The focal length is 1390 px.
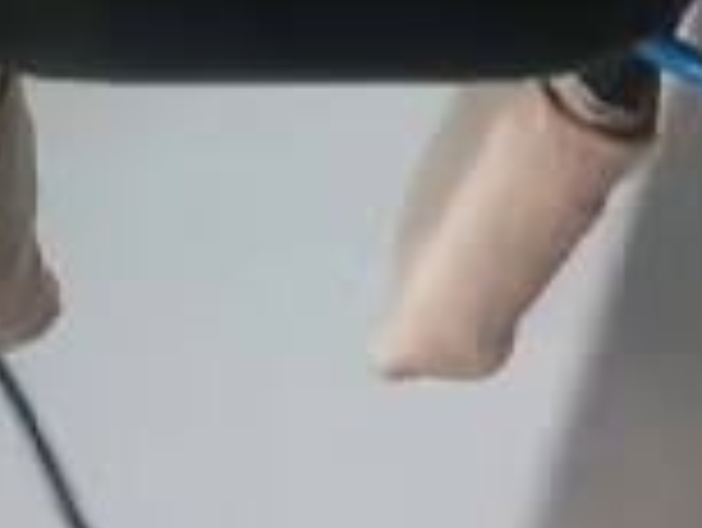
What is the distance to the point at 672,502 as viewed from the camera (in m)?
0.34

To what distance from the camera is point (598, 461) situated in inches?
13.65

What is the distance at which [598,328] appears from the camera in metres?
0.36

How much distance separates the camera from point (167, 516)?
1098mm

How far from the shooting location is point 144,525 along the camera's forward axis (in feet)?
3.61

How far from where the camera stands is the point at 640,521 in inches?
13.27

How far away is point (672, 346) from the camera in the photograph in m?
0.36

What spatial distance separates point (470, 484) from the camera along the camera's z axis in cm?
103.7

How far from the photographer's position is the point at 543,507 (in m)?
0.34
